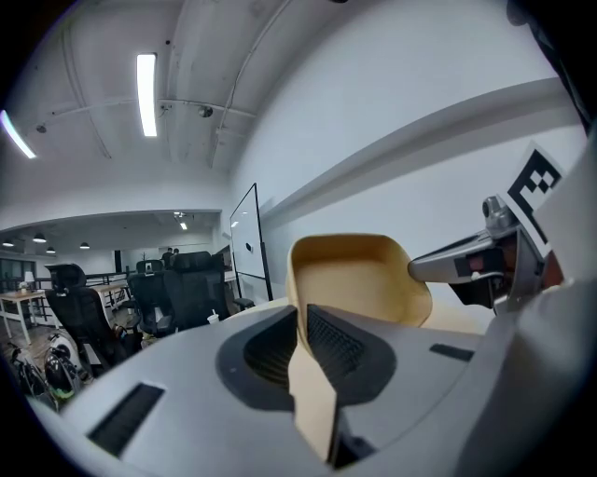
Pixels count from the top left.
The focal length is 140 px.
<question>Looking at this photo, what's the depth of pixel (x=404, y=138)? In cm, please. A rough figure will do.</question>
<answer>The camera is 51 centimetres from pixel (x=404, y=138).</answer>
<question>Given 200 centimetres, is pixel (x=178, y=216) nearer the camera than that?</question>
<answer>no</answer>
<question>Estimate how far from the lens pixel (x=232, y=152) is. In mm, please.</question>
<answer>That's 2481 millimetres.</answer>
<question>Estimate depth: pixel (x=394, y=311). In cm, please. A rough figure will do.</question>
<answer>15 centimetres.</answer>
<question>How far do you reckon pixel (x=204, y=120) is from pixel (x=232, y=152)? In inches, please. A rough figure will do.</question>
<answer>They're about 34 inches apart.</answer>
